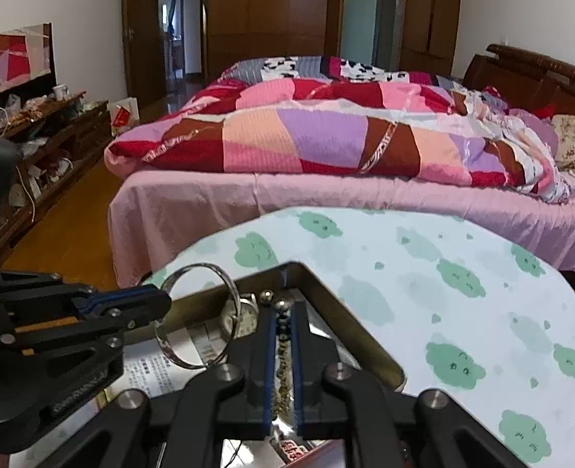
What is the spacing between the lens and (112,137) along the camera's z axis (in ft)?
6.87

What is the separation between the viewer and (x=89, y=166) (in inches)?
71.77

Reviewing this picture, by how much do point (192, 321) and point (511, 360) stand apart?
31.5 centimetres

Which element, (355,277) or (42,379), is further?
(355,277)

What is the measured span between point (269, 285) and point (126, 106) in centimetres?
304.0

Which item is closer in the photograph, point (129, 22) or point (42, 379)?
point (42, 379)

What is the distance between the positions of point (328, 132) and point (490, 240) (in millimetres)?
567

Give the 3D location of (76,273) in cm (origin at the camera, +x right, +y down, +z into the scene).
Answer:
(-89.6, 17.2, 109.6)

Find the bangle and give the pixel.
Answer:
[221, 276]

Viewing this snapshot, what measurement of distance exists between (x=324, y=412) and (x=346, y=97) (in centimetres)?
111.2

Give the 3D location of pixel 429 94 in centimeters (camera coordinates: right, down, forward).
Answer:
(60.1, -58.2, 111.7)

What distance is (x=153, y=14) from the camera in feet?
9.29

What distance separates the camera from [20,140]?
121.1cm

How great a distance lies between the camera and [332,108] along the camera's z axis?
37.79 inches

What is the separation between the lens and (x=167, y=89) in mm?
3657

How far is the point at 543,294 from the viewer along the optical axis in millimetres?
295

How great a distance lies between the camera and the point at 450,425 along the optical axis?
5.5 cm

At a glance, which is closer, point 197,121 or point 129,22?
point 197,121
